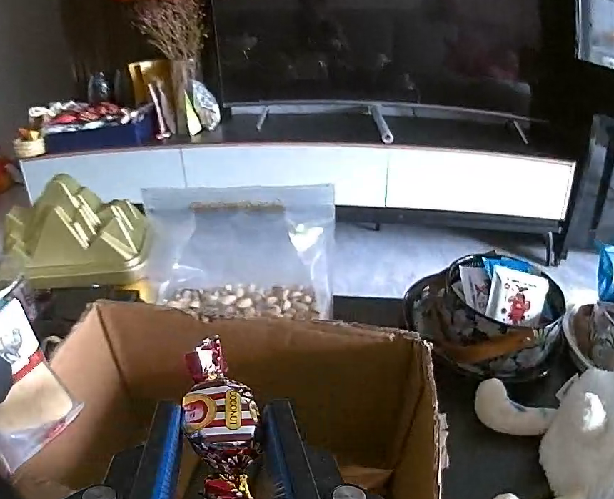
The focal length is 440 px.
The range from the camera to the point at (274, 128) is 57 inches.
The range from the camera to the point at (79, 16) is 56 inches.
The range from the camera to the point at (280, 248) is 18 inches.
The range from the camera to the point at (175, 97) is 55 inches.
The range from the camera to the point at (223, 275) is 19 inches.
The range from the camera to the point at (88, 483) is 11 inches.
